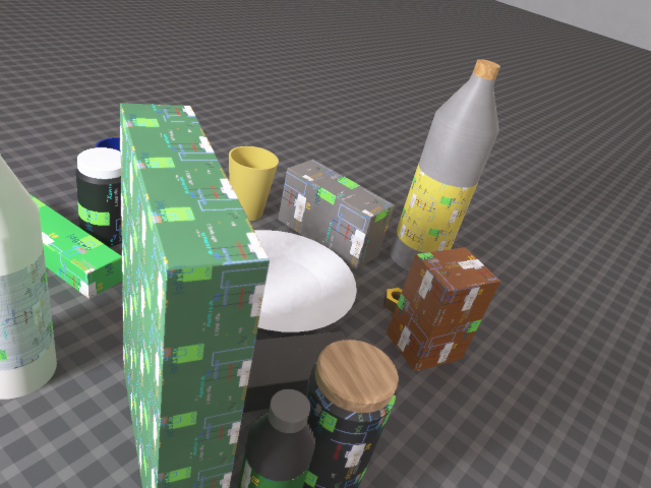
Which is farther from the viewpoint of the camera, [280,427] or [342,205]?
[342,205]

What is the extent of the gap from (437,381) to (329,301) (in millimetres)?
171

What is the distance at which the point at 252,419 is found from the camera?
0.550 metres

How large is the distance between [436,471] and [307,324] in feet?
0.717

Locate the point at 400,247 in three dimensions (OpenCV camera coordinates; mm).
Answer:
(113, 5, 817)

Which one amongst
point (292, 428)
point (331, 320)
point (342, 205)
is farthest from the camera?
point (342, 205)

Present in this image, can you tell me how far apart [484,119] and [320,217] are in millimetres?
267

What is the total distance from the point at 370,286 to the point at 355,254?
5.1 cm

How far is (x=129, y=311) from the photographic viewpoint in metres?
0.457

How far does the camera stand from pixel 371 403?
416mm

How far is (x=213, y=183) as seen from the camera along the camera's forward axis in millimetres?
335

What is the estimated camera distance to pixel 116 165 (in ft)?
2.196

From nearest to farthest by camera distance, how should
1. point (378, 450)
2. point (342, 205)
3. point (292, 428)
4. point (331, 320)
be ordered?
1. point (292, 428)
2. point (378, 450)
3. point (331, 320)
4. point (342, 205)

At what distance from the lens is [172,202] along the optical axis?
0.308 metres

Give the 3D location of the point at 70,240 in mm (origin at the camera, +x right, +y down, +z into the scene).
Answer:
(-312, -4, 659)

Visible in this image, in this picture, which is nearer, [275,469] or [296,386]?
[275,469]

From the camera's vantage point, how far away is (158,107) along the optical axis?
41.0 cm

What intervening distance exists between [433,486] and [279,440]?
212mm

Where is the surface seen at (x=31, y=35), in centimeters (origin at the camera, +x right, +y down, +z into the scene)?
(-72.0, -51.1, 131.6)

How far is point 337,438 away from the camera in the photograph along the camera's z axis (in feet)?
1.428

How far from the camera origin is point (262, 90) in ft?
4.345

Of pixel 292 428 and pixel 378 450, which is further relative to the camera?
pixel 378 450

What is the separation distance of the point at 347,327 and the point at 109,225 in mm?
336
